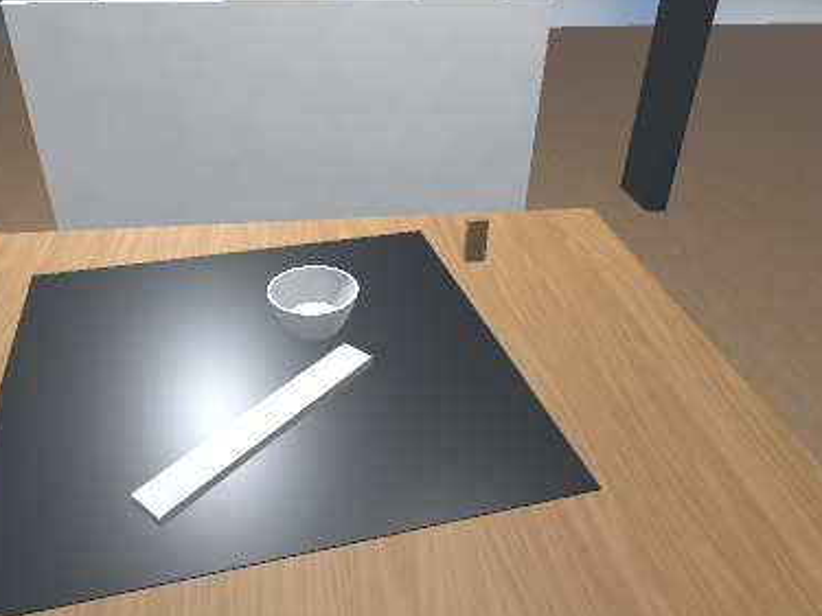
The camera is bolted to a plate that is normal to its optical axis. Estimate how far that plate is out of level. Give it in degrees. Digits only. 56
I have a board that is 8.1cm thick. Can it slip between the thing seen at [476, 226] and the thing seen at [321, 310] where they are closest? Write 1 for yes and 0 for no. 1
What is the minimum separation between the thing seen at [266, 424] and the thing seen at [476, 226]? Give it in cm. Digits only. 21.5
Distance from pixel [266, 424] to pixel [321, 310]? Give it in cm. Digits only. 16.6
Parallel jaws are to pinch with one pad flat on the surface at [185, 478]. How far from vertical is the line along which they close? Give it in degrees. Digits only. 1
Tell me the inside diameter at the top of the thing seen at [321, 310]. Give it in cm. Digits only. 8.2
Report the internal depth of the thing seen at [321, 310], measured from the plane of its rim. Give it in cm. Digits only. 3.4
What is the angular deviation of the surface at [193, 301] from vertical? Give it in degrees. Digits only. 90
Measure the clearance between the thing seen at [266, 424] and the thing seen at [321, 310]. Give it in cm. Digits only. 1.9
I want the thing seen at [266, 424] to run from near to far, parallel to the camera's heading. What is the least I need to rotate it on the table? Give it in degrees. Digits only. 35
